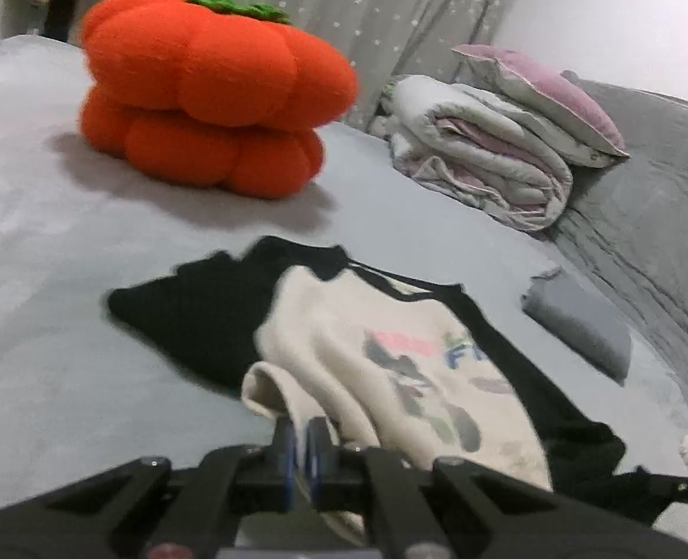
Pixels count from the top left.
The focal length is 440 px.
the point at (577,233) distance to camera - 1158 millimetres
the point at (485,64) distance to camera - 1299 millimetres
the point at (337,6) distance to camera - 2091 millimetres
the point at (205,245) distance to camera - 400 millimetres
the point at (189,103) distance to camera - 413 millimetres
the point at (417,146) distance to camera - 1125 millimetres
